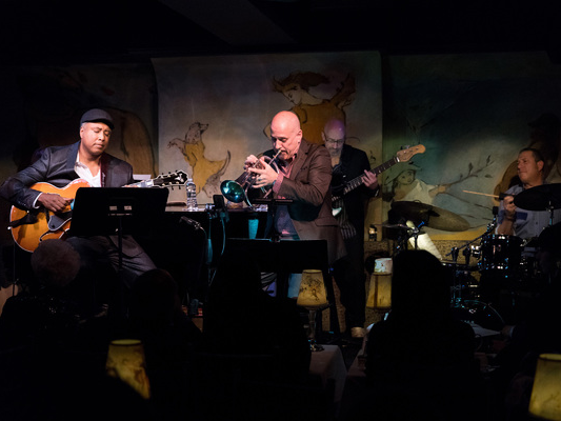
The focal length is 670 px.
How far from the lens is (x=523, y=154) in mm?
7363

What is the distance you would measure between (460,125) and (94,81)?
178 inches

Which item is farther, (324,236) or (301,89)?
(301,89)

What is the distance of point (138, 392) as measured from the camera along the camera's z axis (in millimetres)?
2498

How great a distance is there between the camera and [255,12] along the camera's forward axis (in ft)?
21.6

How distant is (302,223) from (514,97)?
128 inches

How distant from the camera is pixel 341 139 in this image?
7.61 metres

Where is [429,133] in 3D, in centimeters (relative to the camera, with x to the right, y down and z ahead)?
(171, -88, 761)

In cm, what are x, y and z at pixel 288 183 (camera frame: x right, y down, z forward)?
(7, -22, 552)

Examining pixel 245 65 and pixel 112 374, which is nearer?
pixel 112 374

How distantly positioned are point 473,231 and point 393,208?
1.28 meters

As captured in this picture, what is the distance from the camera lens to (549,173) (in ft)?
24.1

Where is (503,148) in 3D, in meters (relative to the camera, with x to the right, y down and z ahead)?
(2.49, -0.69, 7.43)

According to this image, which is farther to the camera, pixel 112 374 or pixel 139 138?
pixel 139 138

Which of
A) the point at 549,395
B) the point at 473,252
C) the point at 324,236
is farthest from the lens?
the point at 473,252

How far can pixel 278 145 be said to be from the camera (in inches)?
235

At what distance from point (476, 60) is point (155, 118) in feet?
12.8

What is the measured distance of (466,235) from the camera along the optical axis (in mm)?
7502

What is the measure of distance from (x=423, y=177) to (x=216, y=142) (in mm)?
2488

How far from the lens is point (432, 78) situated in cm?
757

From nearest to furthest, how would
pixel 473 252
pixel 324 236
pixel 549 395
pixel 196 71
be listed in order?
1. pixel 549 395
2. pixel 324 236
3. pixel 473 252
4. pixel 196 71

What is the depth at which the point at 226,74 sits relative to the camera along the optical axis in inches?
314

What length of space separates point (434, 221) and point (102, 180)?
3.38m
